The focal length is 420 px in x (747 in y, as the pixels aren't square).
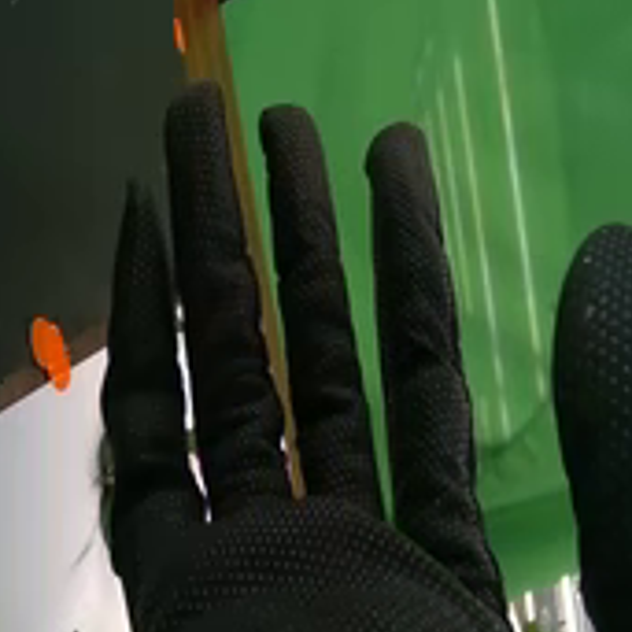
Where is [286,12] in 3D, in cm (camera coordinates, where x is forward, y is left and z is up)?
(131.1, 9.4, 53.0)

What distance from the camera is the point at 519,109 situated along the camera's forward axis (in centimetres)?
126.9

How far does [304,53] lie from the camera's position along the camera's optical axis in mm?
1315

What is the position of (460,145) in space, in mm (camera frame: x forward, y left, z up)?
(1307, -439, 292)

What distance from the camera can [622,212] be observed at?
123.3 cm

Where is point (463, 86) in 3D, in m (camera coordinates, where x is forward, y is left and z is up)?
(1.290, -0.443, 0.388)

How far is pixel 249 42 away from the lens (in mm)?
1337

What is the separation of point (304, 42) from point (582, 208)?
0.867 metres

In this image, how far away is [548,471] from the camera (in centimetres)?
129.2

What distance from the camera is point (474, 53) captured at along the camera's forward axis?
1275 millimetres

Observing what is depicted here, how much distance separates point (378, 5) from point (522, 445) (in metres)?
0.877

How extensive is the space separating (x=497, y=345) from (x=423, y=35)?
1.903ft

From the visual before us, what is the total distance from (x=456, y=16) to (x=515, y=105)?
0.751 feet

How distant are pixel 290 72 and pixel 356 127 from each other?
23.2cm

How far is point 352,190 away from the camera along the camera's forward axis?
1351 mm

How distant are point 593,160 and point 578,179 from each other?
46 mm

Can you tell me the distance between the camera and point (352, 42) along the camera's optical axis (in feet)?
4.268

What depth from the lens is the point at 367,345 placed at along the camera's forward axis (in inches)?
53.89
